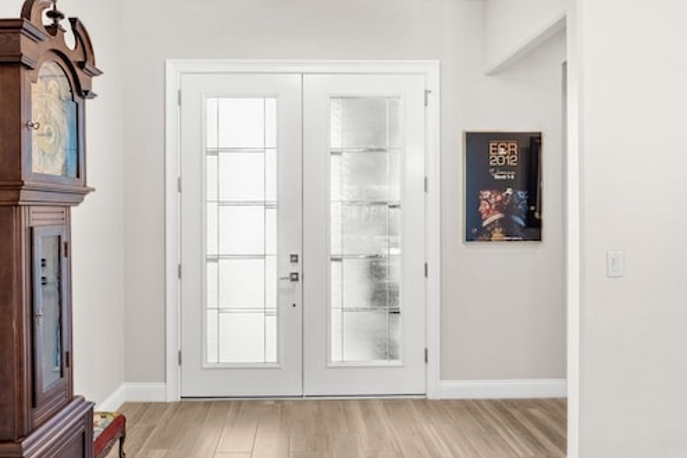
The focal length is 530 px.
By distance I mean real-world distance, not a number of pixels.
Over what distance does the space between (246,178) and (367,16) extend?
1444mm

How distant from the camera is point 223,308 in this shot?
12.1 feet

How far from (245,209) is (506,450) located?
2.20m

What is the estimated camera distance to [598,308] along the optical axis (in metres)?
2.54

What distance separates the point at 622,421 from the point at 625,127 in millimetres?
1360

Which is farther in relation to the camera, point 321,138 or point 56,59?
point 321,138

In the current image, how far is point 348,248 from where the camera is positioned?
3778 mm

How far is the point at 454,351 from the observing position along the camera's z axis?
386 centimetres

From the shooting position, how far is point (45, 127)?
1.69 meters

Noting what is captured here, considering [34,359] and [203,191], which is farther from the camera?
[203,191]

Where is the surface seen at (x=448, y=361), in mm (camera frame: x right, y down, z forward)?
(743, 942, 3866)

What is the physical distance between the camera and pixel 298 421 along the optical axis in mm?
3365

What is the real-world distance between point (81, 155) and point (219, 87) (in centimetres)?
182

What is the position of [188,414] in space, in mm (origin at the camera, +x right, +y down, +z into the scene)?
(-1027, 1220, 3451)

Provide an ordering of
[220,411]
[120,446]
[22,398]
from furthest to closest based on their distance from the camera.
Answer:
[220,411] > [120,446] > [22,398]

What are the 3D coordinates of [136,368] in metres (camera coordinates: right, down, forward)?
(-1.46, 0.98, 3.65)

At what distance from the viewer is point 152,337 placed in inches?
144

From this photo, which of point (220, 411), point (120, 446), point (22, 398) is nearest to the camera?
point (22, 398)

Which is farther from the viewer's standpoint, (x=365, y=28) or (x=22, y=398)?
(x=365, y=28)

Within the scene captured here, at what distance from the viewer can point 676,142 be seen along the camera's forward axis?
255 centimetres

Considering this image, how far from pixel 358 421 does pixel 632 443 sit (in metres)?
1.50

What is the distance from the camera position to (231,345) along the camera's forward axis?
3.70m

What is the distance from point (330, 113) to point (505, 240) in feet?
5.06
